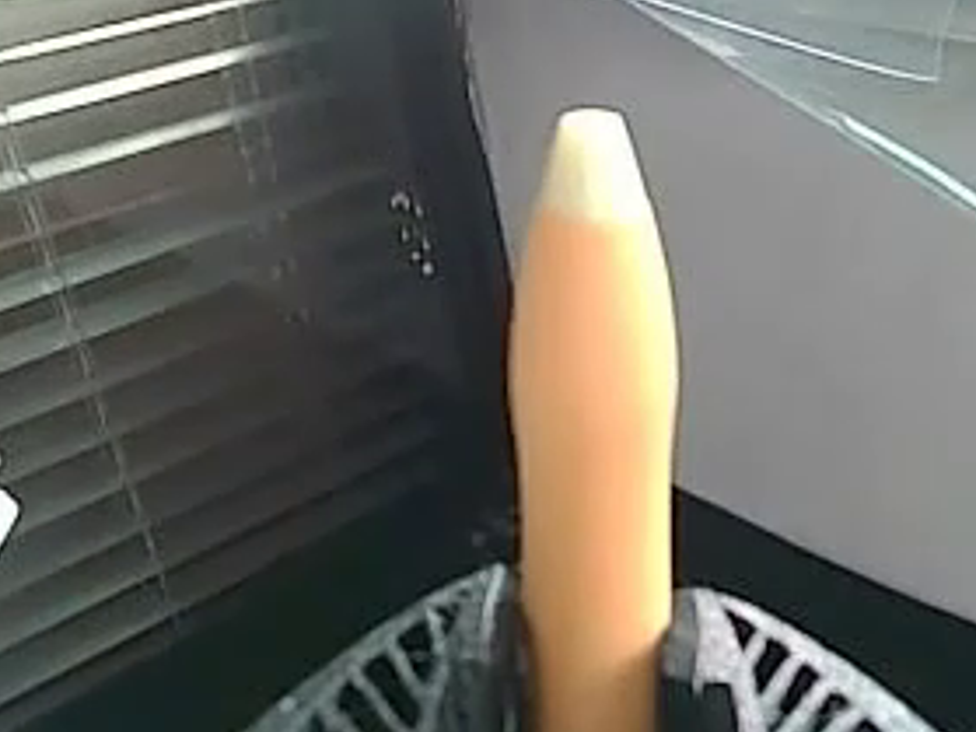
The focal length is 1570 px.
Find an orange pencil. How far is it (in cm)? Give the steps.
Position in the image: (596, 341)
Opposite edges: (526, 663), (659, 663)
Size in the image = 659 - 526 = 133 px
Real size ≈ 1.1 cm
Distance from the camera = focal length × real size / size in the image = 1570 × 1.1 / 133 = 13.0 cm
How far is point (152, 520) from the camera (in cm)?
78.2
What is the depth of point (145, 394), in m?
0.766
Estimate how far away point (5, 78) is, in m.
0.679
